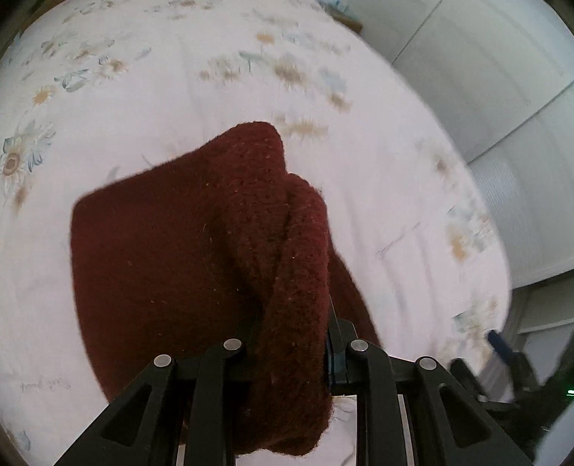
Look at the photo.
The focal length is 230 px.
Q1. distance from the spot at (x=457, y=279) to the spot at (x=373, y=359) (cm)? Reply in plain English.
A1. The vector from the spot at (x=457, y=279) to the spot at (x=373, y=359) has a length of 38.0 cm.

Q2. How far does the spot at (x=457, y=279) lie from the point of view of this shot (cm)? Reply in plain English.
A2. The estimated depth of the spot at (x=457, y=279) from the camera is 32.6 cm.

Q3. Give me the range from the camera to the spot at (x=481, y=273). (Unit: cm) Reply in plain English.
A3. The spot at (x=481, y=273) sits 36.2 cm from the camera.

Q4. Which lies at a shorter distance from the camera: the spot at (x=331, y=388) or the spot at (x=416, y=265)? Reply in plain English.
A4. Of the spot at (x=416, y=265) and the spot at (x=331, y=388), the one nearer the lens is the spot at (x=331, y=388).

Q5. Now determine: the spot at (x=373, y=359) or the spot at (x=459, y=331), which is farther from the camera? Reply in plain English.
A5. Comparing the spot at (x=373, y=359) with the spot at (x=459, y=331), the object at greater depth is the spot at (x=459, y=331).

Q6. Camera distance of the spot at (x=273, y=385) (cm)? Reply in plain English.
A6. Relative to the camera, the spot at (x=273, y=385) sits at a depth of 6.2 cm.

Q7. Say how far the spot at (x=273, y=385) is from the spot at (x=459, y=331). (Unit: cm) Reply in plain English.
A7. The straight-line distance between the spot at (x=273, y=385) and the spot at (x=459, y=331) is 39.4 cm.

